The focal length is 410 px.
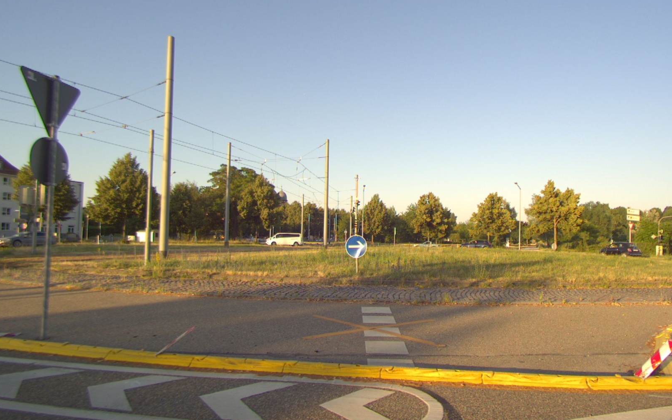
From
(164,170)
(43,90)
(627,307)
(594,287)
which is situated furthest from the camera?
(164,170)

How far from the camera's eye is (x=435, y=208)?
70.3m

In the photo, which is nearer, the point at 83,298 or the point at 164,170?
the point at 83,298

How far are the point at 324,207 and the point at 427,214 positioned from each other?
38799mm

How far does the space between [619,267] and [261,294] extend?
12113 mm

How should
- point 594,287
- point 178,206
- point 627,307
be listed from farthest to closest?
point 178,206 > point 594,287 > point 627,307

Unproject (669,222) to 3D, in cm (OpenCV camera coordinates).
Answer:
(5053, 176, 6028)

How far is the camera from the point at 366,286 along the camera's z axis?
358 inches

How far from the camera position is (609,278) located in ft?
34.9

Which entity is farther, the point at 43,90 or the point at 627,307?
the point at 627,307

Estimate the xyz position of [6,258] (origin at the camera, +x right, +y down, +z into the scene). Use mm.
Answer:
(-12665, 1808, 16351)

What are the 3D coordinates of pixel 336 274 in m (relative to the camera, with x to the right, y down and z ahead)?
(0.01, 1.62, 10.68)

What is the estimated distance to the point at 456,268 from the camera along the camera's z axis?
11.6 m

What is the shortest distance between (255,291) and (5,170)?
9252cm

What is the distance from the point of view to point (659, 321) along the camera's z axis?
6.44 m

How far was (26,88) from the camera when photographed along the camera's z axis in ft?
17.2

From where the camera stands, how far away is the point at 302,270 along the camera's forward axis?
36.2 feet

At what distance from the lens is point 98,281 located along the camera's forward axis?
9520mm

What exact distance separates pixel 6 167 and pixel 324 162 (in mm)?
76150

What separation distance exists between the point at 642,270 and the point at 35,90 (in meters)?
15.3

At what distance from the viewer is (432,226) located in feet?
259

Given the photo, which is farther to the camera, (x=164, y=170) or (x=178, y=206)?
(x=178, y=206)

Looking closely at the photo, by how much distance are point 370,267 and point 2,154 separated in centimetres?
9490
